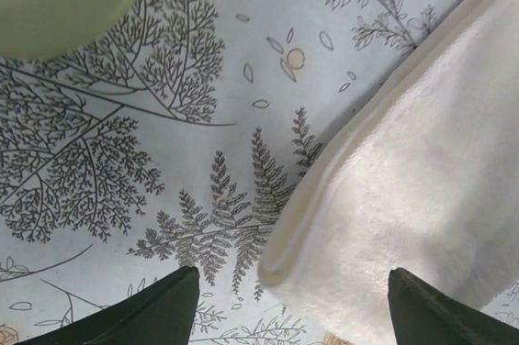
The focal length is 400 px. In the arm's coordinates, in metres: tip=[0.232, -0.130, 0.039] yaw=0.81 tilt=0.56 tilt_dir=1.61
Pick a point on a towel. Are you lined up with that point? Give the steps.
Towel: pixel (517, 118)
Going straight down, the gripper lands at: (278, 256)
Offset right in the image: about 0.133 m
Offset up in the image: about 0.043 m
Image right, in the arm's axes = (cos(yaw), sin(yaw)) = (cos(0.81), sin(0.81)) = (0.689, 0.724)
Image up, in the arm's axes = (-sin(yaw), cos(yaw)) = (-0.724, 0.689)
Move = offset right * image right + offset up * image up = 0.133 * (0.689, 0.724) + 0.043 * (-0.724, 0.689) = (0.061, 0.126) m
Target = tip + move = (0.232, -0.130) + (0.061, 0.126) = (0.293, -0.004) m
Distance to move = sqrt(0.061^2 + 0.126^2) = 0.140 m
Lined up (within 0.02 m)? 0.140 >= 0.02, so no
